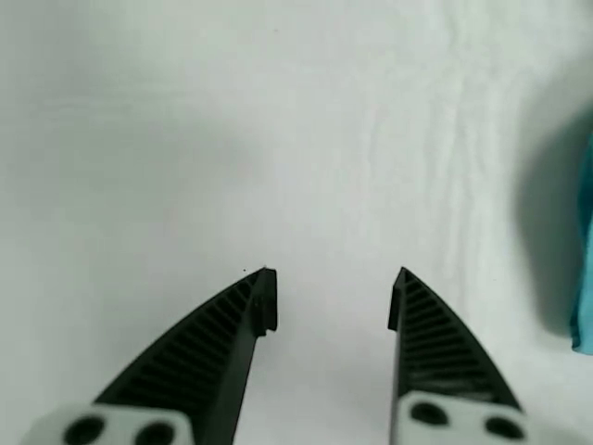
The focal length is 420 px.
the surface at (161, 215) camera range (cm): 23.2
the surface at (290, 36) z-depth (cm): 19.5
the surface at (235, 193) depth (cm): 22.0
